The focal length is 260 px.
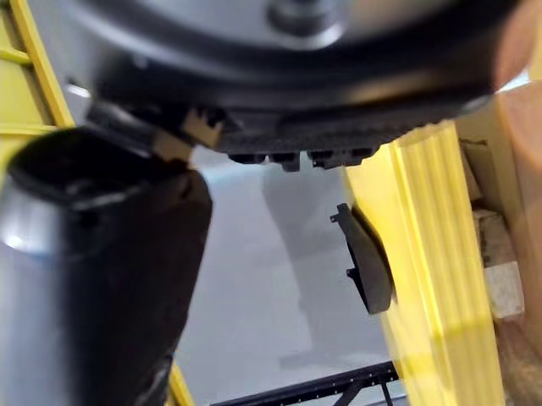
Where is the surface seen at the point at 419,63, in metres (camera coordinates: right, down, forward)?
(0.026, -0.027, 0.047)

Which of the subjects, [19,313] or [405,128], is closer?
[19,313]

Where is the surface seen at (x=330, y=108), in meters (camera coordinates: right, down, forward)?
(0.011, -0.021, 0.053)

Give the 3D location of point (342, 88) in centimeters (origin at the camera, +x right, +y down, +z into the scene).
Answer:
(1.3, -2.3, 4.9)

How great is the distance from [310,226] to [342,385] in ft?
1.582

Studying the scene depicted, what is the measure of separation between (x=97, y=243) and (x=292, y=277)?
78.7 cm

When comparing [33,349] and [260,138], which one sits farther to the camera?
[260,138]

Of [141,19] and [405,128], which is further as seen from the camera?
[405,128]

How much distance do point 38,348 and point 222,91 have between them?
5.3 centimetres

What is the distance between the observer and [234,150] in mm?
74

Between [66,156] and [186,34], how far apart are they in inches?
1.12

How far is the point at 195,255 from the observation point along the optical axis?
0.061m

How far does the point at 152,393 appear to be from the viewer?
0.061m

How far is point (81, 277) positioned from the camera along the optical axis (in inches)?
1.55

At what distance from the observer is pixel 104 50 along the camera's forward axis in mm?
43

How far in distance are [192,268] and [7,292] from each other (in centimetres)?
3.2

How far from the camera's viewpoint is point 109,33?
0.136 feet

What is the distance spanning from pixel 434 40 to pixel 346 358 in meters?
0.926

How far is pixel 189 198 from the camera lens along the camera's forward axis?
0.054 m

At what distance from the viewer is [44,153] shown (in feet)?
0.134

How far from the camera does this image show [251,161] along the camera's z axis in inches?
3.72
